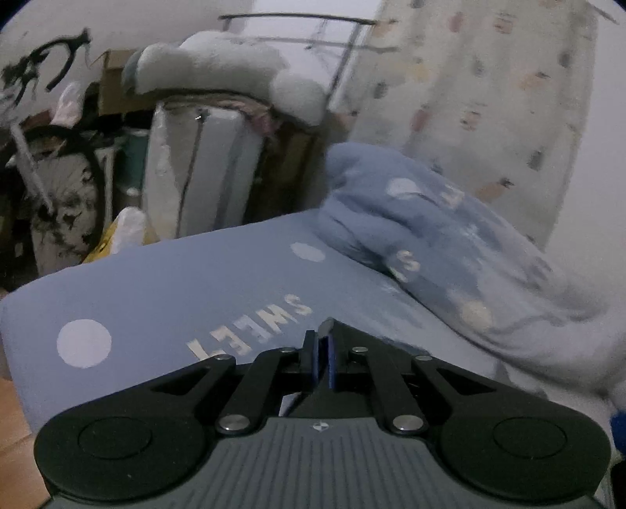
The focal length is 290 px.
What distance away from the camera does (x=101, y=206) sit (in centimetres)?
94.9

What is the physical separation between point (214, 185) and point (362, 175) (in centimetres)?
50.3

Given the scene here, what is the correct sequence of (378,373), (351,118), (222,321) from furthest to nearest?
(351,118) → (222,321) → (378,373)

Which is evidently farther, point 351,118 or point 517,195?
point 351,118

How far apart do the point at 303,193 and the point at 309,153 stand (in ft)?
0.62

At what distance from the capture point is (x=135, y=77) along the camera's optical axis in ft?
1.90

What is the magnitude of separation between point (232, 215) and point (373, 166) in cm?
58.4

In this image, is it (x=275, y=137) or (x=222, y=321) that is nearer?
(x=222, y=321)

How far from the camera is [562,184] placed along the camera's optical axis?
35.06 inches

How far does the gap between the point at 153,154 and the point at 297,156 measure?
0.61 metres

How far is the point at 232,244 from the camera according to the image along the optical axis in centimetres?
67.5

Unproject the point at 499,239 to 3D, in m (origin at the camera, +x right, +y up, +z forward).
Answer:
(0.533, 0.083, 0.775)

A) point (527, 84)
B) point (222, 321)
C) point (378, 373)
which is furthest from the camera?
point (527, 84)

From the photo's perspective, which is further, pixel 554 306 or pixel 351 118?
pixel 351 118

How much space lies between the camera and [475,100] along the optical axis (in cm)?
98.8

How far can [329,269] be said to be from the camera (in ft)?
2.38

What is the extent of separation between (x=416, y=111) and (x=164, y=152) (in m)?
1.04

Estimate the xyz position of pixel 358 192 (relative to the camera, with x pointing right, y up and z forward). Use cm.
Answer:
(10.2, 21.0, 82.6)

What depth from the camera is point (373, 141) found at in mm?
1266

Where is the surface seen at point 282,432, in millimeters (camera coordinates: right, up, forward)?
(-9, -36, 57)

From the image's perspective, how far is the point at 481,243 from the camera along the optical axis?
30.56 inches

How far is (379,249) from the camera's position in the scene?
0.75 metres

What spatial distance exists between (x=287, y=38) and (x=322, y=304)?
4.985 ft
